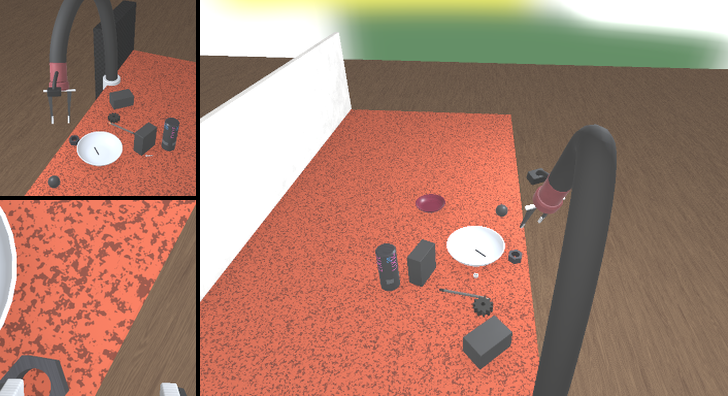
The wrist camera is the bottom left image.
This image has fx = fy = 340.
Q1. What is the distance between the camera and the nut seen at x=56, y=386 (millimeters)?
A1. 230 mm.

Q2. What depth does the camera see the point at x=121, y=392 at (millimeters)?
A2. Approximately 889 mm.

Q3. does the point at x=124, y=264 sit further than 500 mm away from the lens
Return a boolean.
A3. False

